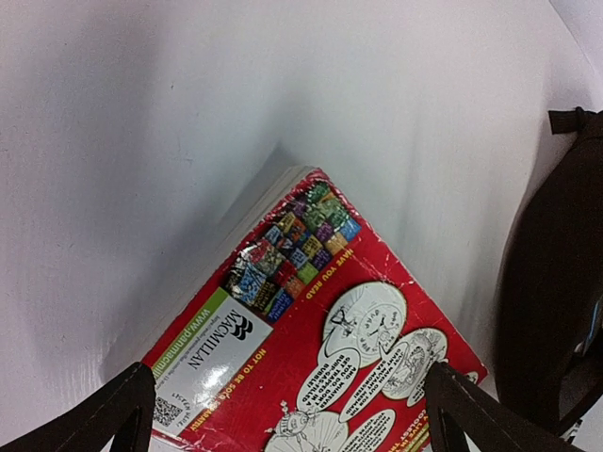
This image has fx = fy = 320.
distance, fingertips to the red cover at (319, 348):
0.038m.
left or right the bag at (557, 282):
Right.
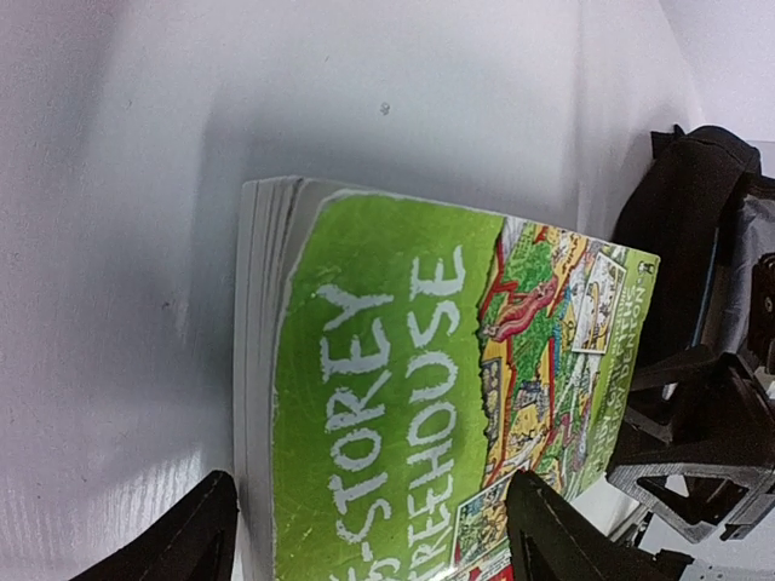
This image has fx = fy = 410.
distance, fingertips to the green book at (400, 401):
0.025m.
